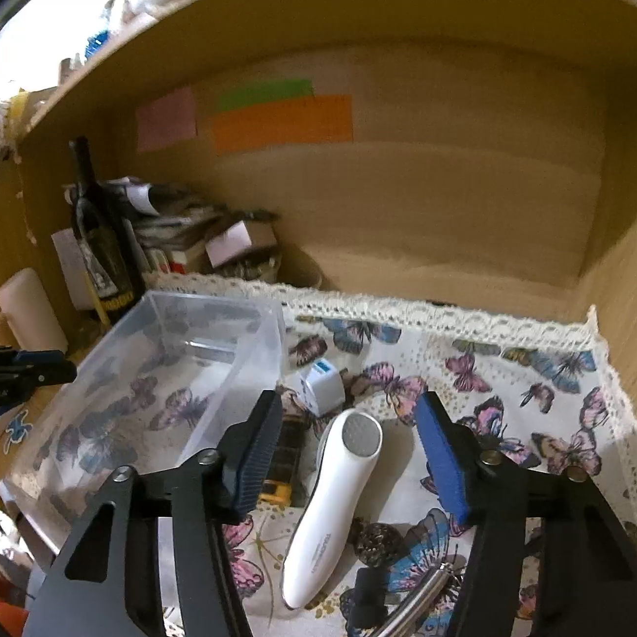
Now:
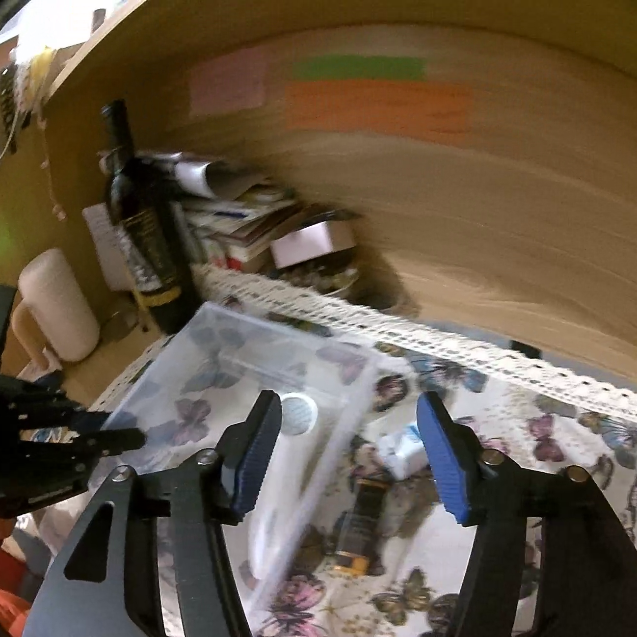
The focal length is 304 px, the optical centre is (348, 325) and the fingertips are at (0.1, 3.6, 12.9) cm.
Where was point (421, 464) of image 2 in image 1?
[337, 402]
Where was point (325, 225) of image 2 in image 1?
[246, 223]
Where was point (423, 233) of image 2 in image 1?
[330, 221]
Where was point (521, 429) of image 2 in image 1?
[439, 367]
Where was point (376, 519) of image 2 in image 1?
[299, 451]
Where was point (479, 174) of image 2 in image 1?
[369, 162]
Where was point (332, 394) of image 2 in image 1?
[259, 357]
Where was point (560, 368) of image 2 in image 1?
[472, 311]
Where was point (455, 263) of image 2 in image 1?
[363, 242]
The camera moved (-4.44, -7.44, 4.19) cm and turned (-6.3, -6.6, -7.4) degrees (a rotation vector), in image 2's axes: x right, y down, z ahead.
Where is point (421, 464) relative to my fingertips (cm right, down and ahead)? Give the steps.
Same point in image 1: (337, 402)
Lens distortion: too large to triangulate
Estimated depth ≈ 21.5 cm
Right of the camera ≈ 5.8 cm
Down from the camera ≈ 11.0 cm
From the fingertips = (right, down, depth) − fingertips = (5.8, 11.0, 21.5) − (0.1, 3.6, 12.9) = (5.7, 7.4, 8.6) cm
Would closing now pinch that exact spot? no
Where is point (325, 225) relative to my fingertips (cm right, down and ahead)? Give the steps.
Same point in image 1: (246, 223)
Lens distortion: too large to triangulate
Estimated depth ≈ 30.3 cm
Right of the camera ≈ -2.3 cm
Down from the camera ≈ -10.4 cm
From the fingertips = (right, down, depth) − fingertips = (-2.3, -10.4, 30.3) − (0.1, 3.6, 12.9) = (-2.4, -14.0, 17.4) cm
Would closing now pinch that exact spot? no
